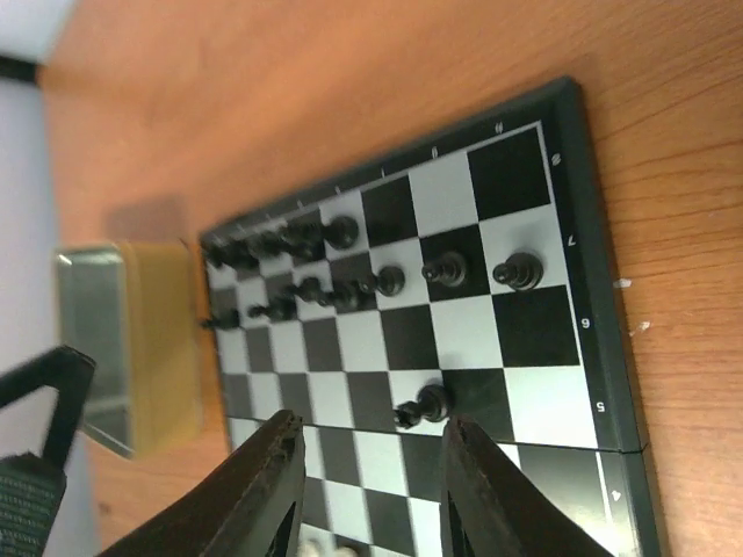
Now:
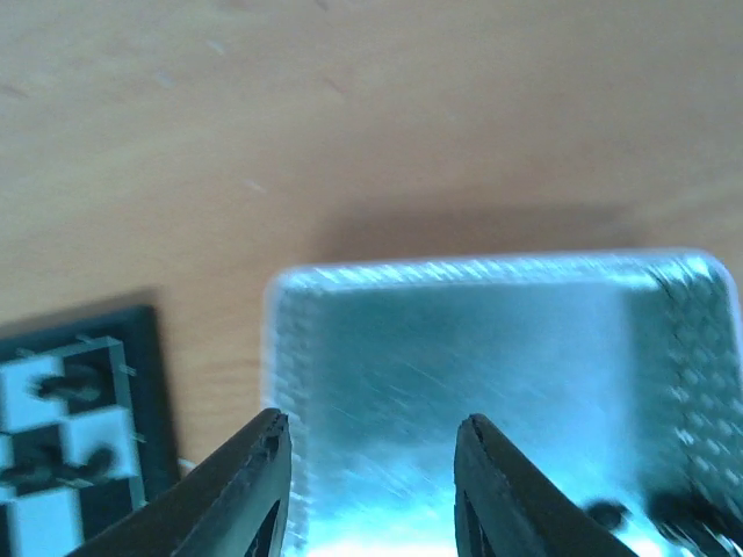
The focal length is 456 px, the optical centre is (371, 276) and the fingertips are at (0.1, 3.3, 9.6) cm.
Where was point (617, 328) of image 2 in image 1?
out of view
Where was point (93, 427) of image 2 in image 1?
[510, 228]
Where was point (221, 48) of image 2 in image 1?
out of view
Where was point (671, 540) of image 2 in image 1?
out of view
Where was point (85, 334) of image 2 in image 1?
[499, 120]
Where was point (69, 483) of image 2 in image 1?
[486, 288]
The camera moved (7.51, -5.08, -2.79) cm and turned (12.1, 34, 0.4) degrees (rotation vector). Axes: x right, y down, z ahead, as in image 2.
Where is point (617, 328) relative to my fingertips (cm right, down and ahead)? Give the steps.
Match in image 1: out of view, so can't triangulate
Estimated depth ≈ 20.5 cm
Right of the camera ≈ 11.2 cm
Down from the camera ≈ 2.4 cm
From the fingertips = (right, down, depth) − fingertips = (11.2, 2.4, 20.5) − (0.1, 3.3, 9.6) = (11.1, -0.9, 10.9) cm
If I closed now, would that point be between the fingertips? no
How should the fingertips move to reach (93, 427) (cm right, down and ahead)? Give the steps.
Match in image 1: (510, 228)
Lens distortion: small
Corrected for the turn = (510, 228) rotated by (-12.1, -34, -0.4) degrees = (230, 328)
Disparity in x = 230 − 93 = 137 px
Pixels from centre = 230 − 371 = -141 px
Depth = (focal length × move right − pixels from centre × move ahead) ÷ disparity = (456 × 7.51 − (-141) × (-2.79)) ÷ 137 = (3424.56 − 393.39) ÷ 137 = 3031.17 ÷ 137 = 22.1 cm
Right of the camera ≈ -13.6 cm
Down from the camera ≈ 7.4 cm
From the fingertips = (right, down, depth) − fingertips = (-13.6, 7.4, 22.1) − (0.1, 3.3, 9.6) = (-13.7, 4.1, 12.5) cm
If I closed now, would that point be between the fingertips? no
